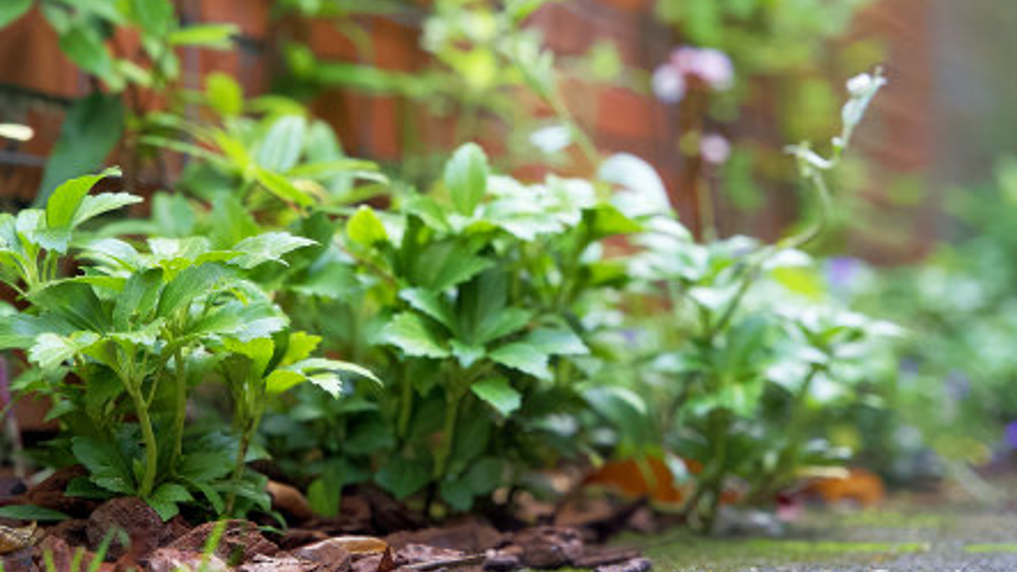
Query: How long is it, the leafy plant at (740, 343)? Round it.
Result: About 1 foot, I think.
Query: Is the green leaf at (83, 141)'s width bigger than 0.18 feet? Reply YES or NO.
Result: NO
Query: what depth is the green leaf at (83, 141) at
Round it.
Result: I'd estimate 4 feet.
Query: 0.2 feet of clearance, enough for the leafy plant at (740, 343)? Reply YES or NO.
Result: NO
